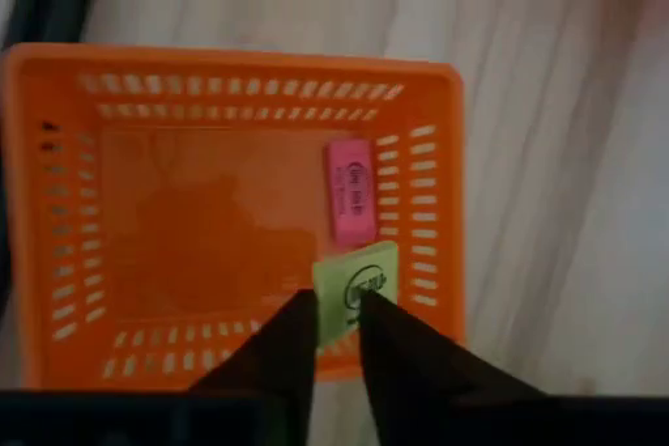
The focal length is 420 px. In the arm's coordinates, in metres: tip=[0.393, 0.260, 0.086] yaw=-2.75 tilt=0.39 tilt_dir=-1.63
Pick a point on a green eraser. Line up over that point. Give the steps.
Green eraser: pixel (362, 270)
Going straight down, the gripper lands at: (345, 313)
Gap right in the image ≈ 0.006 m
Gap up in the image ≈ 0.010 m
Image right, in the arm's axes = (cos(yaw), sin(yaw)) = (cos(-2.75), sin(-2.75)) = (-0.924, -0.382)
Image up, in the arm's axes = (-sin(yaw), cos(yaw)) = (0.382, -0.924)
Move = gap right · image right + gap up · image up = 0.006 · (-0.924, -0.382) + 0.010 · (0.382, -0.924) = (-0.002, -0.012) m
New position = tip + move = (0.393, 0.260) + (-0.002, -0.012) = (0.391, 0.248) m
Length of the move = √((-0.002)² + (-0.012)²) = 0.012 m
Lined up already (within 0.02 m)? 0.012 < 0.02, so yes
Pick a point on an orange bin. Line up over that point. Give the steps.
Orange bin: pixel (165, 139)
Going straight down, the gripper lands at: (345, 313)
Gap right in the image ≈ -0.057 m
Gap up in the image ≈ 0.061 m
Image right, in the arm's axes = (cos(yaw), sin(yaw)) = (cos(-2.75), sin(-2.75)) = (-0.924, -0.382)
Image up, in the arm's axes = (-sin(yaw), cos(yaw)) = (0.382, -0.924)
Move = gap right · image right + gap up · image up = -0.057 · (-0.924, -0.382) + 0.061 · (0.382, -0.924) = (0.076, -0.035) m
New position = tip + move = (0.393, 0.260) + (0.076, -0.035) = (0.469, 0.225) m
Length of the move = √(0.076² + (-0.035)²) = 0.084 m
Lined up already (within 0.02 m)? 0.084 ≥ 0.02, so no
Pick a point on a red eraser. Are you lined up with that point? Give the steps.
Red eraser: pixel (348, 151)
Going straight down, the gripper lands at: (345, 313)
Gap right in the image ≈ 0.024 m
Gap up in the image ≈ 0.060 m
Image right, in the arm's axes = (cos(yaw), sin(yaw)) = (cos(-2.75), sin(-2.75)) = (-0.924, -0.382)
Image up, in the arm's axes = (-sin(yaw), cos(yaw)) = (0.382, -0.924)
Move = gap right · image right + gap up · image up = 0.024 · (-0.924, -0.382) + 0.060 · (0.382, -0.924) = (0.001, -0.065) m
New position = tip + move = (0.393, 0.260) + (0.001, -0.065) = (0.394, 0.195) m
Length of the move = √(0.001² + (-0.065)²) = 0.065 m
Lined up (within 0.02 m)? 0.065 ≥ 0.02, so no
